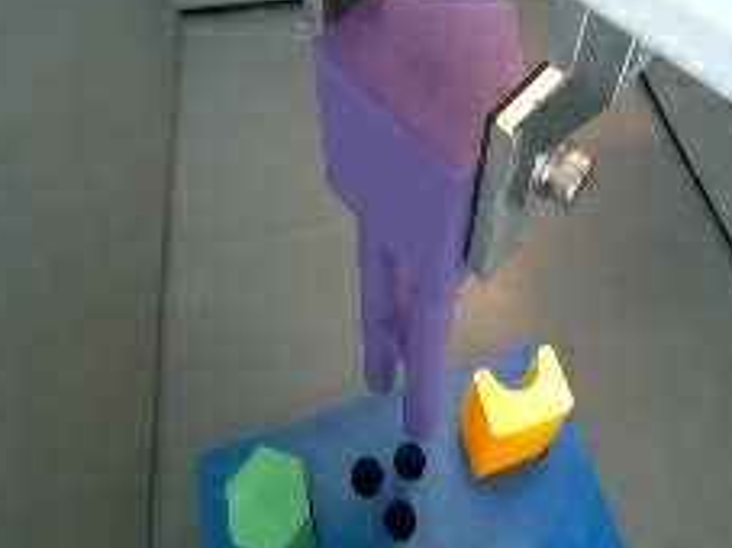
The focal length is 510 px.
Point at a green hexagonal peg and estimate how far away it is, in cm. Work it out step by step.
Position in the image: (269, 504)
Endpoints: (231, 520), (308, 509)
Size in pixels = sqrt((308 - 231)^2 + (520 - 509)^2) = 78 px
True size ≈ 3.6 cm
Depth = focal length * true size / size in pixels = 510 * 3.6 / 78 = 23.5 cm
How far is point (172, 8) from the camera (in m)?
0.547
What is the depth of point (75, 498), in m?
0.291
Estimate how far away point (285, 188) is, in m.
0.459
